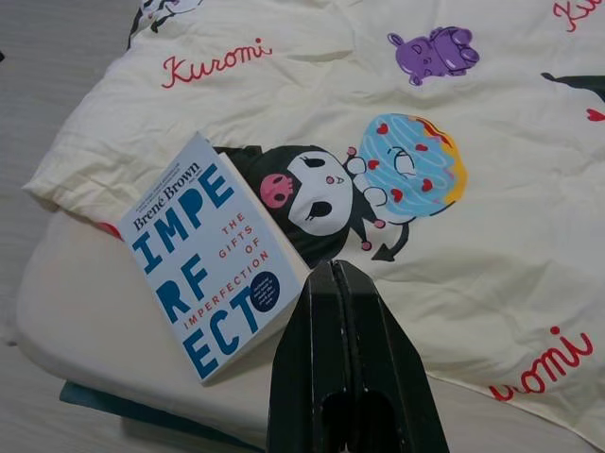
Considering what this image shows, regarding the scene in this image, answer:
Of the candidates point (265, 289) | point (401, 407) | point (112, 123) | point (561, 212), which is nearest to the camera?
point (401, 407)

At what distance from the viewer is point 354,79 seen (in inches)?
18.75

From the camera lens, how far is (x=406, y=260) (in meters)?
0.363

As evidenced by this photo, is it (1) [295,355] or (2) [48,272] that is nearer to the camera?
(1) [295,355]

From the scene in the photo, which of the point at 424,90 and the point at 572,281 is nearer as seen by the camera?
the point at 572,281

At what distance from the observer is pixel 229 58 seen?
1.623 feet

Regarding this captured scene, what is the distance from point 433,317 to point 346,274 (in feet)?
0.918

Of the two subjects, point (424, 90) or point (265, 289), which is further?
point (424, 90)

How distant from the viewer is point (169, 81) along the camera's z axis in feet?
1.594

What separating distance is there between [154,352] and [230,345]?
8.7cm

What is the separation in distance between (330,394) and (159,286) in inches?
14.09

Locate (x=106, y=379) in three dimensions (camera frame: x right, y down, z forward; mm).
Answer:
(-191, 150, 380)

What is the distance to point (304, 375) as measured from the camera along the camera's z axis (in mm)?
69

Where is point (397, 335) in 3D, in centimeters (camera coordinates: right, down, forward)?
(1.9, 2.3, 8.1)

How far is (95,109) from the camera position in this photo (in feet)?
1.557

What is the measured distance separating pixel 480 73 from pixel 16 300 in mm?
590

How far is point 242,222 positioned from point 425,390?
0.299 metres

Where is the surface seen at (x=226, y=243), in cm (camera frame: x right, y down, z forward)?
(-7.1, 1.8, 36.2)

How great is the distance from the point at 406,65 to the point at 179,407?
18.19 inches

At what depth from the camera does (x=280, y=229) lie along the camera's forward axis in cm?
40.3

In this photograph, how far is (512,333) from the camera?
334mm

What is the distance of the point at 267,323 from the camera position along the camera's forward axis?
323mm

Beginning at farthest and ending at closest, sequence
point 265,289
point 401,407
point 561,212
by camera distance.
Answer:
point 561,212
point 265,289
point 401,407
